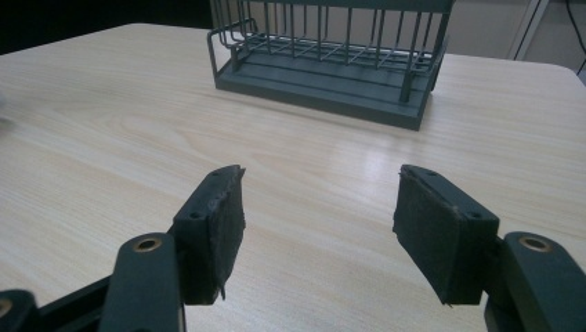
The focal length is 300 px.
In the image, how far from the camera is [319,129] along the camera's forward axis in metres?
0.275

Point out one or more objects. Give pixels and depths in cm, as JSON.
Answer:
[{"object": "basket", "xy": [331, 61], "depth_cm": 32.1}]

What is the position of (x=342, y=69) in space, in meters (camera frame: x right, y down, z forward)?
(0.052, -0.100, 0.314)

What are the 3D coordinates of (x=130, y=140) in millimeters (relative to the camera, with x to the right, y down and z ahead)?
(-142, -22, 263)

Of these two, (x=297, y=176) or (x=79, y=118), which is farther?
(x=79, y=118)

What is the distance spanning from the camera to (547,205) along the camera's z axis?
0.196 m

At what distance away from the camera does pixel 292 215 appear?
0.193 meters

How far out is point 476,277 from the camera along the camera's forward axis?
71mm

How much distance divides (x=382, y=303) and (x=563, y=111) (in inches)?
11.85

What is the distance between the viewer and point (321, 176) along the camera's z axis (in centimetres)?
22.2

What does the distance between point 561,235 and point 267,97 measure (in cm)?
26.4

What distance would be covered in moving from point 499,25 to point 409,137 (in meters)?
1.437

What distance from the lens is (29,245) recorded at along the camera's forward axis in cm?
17.5

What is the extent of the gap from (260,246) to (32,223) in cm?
14.7

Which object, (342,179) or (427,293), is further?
(342,179)

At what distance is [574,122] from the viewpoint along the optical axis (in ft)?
0.927

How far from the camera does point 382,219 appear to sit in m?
0.188
